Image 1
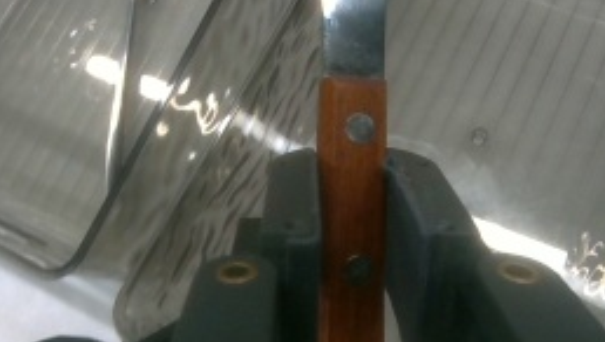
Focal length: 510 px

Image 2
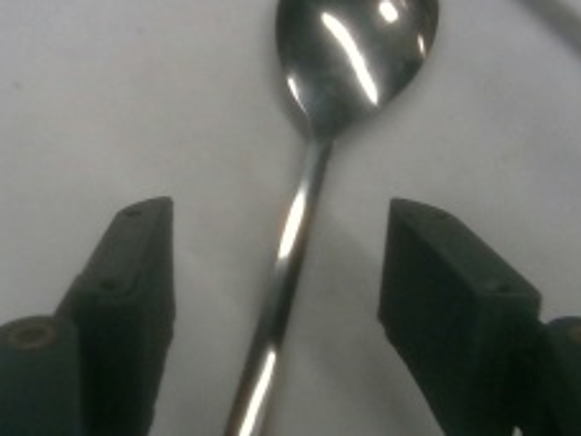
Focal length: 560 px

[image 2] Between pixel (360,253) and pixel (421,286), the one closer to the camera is pixel (421,286).
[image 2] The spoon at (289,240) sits 0.13 m from the camera.
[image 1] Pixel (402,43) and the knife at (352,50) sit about 0.17 m from each other.
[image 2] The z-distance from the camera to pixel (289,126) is 0.13 m.
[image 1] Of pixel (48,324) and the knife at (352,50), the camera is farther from pixel (48,324).
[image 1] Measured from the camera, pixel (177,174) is 0.20 m away.
